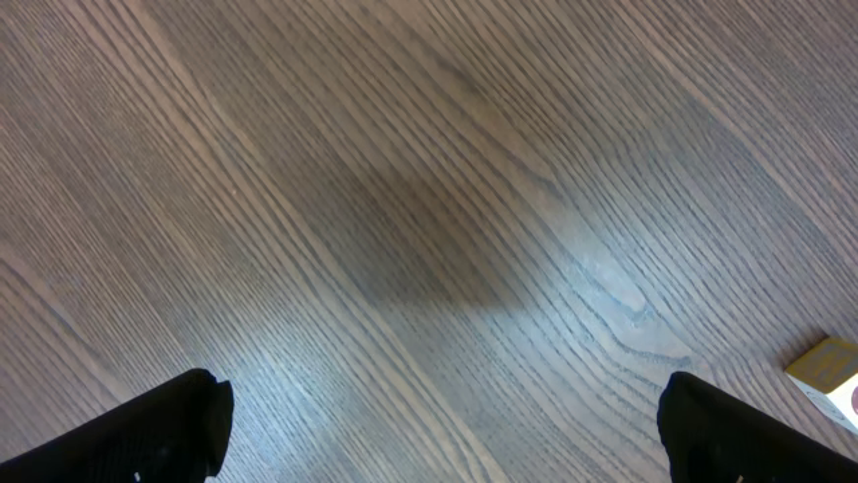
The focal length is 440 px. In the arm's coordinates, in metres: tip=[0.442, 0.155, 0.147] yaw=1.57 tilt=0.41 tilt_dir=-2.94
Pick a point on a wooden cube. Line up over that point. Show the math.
Wooden cube: pixel (823, 373)
Spot straight below the gripper: (453, 286)
Gap right in the image ≈ 0.181 m
Gap up in the image ≈ -0.036 m
Image right, in the arm's axes = (cos(yaw), sin(yaw)) = (cos(1.57), sin(1.57)) = (0.001, 1.000)
Image up, in the arm's axes = (-sin(yaw), cos(yaw)) = (-1.000, 0.001)
Move = gap right × image right + gap up × image up = 0.181 × (0.001, 1.000) + (-0.036) × (-1.000, 0.001) = (0.036, 0.181) m
Goal = tip + move = (0.442, 0.155) + (0.036, 0.181) = (0.478, 0.336) m
Distance to move = √(0.036² + 0.181²) = 0.185 m
Lined up before the move (within 0.02 m)? 0.185 ≥ 0.02, so no
